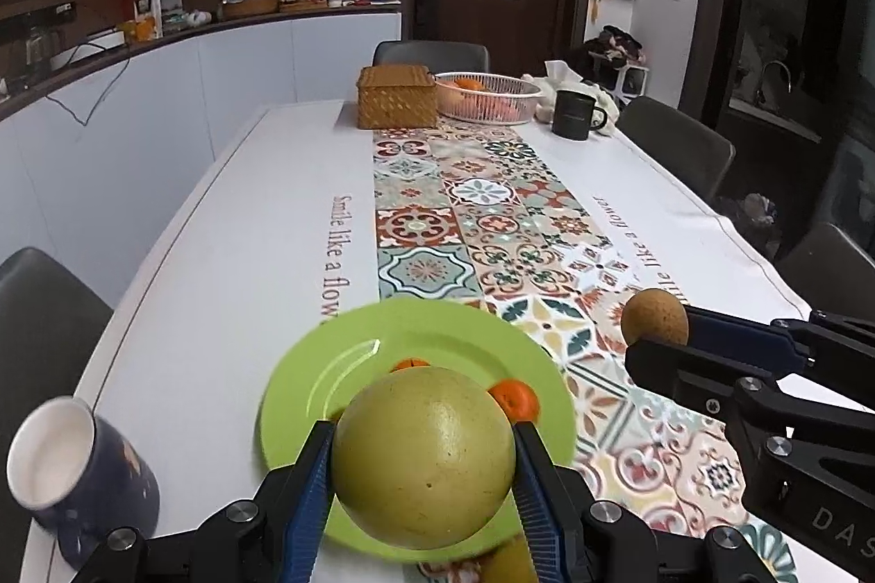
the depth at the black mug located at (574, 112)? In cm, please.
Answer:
78.0
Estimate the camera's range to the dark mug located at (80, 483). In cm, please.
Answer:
16.2
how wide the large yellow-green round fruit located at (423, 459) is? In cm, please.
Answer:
4.7
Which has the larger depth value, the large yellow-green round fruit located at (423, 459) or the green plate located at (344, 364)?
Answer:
green plate
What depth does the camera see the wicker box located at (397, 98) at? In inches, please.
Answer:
29.8
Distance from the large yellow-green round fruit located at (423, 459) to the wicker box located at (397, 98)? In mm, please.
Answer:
817
